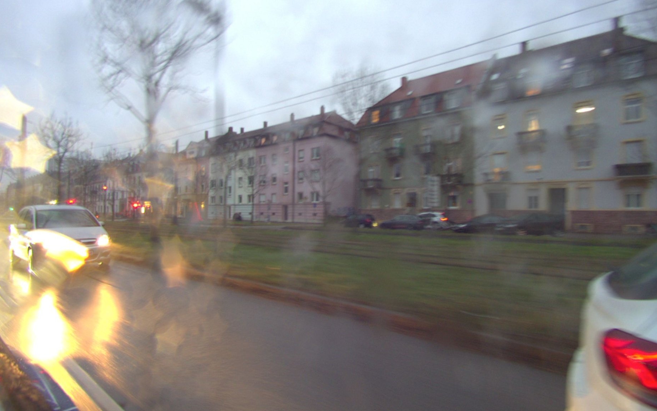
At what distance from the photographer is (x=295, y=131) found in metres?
54.7

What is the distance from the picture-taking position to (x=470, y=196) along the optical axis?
3648cm

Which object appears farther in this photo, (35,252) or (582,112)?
(582,112)

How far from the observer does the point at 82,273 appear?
29.4 feet

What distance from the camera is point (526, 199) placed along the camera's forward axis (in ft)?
109

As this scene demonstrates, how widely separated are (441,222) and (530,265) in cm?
2040

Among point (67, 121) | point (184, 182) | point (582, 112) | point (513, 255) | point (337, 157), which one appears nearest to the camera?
point (513, 255)

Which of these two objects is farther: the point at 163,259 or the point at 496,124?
the point at 496,124

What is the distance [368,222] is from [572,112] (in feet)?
65.5

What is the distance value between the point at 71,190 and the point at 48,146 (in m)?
15.3

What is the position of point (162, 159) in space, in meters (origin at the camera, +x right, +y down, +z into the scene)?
(-18.44, -4.96, 39.04)

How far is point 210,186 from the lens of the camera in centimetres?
6886

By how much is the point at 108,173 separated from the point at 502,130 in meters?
48.3

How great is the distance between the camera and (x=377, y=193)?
43.1 metres

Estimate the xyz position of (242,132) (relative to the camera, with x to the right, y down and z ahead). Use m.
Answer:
(-17.25, -14.12, 70.57)

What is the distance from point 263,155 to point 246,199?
8423mm

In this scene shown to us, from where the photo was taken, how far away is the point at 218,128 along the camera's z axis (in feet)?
28.5

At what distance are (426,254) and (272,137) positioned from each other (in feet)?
162

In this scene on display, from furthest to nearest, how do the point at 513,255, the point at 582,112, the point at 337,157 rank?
the point at 337,157 > the point at 582,112 > the point at 513,255

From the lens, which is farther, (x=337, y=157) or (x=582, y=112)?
(x=337, y=157)

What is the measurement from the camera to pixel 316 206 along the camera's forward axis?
47.9 m

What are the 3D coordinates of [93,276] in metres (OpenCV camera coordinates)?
(-6.05, 1.77, 9.08)

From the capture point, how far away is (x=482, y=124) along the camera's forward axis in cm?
3582
